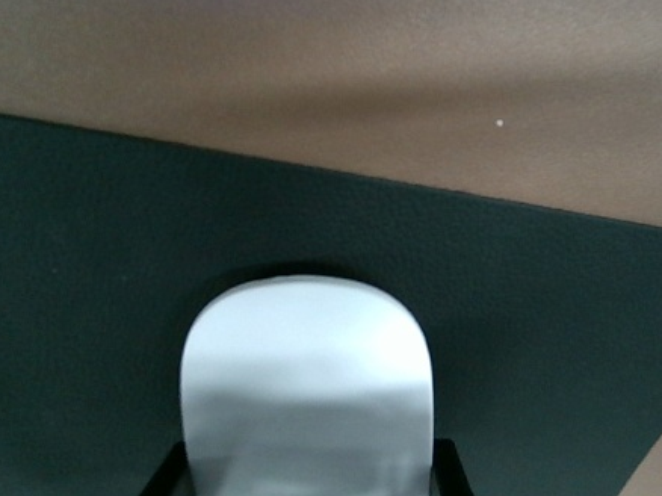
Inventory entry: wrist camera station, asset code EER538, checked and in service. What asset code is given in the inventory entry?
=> EER538
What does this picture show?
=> A close view of a shiny white and silver object with a rounded end, with black parts on either side of it, over a dark green textured sheet that borders a brown surface.
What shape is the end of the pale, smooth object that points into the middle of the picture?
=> Rounded, like a wide arch
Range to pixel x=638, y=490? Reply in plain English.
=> Pixel x=638, y=490 is at a depth of 19.0 cm.
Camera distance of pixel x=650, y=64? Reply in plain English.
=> The distance between the lens and pixel x=650, y=64 is 11.9 cm.
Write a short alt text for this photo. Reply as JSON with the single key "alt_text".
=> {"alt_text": "A smooth white and silver object with a rounded end over a dark green textured surface, with a brown surface behind it"}
